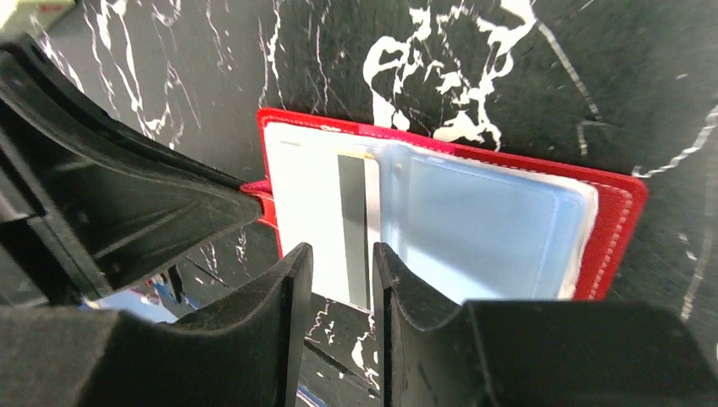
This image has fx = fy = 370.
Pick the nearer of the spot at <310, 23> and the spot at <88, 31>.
the spot at <310, 23>

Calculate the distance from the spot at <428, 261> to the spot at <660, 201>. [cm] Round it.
8cm

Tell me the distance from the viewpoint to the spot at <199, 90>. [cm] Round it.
21cm

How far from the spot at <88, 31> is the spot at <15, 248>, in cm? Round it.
20cm

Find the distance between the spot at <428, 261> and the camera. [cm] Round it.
16cm

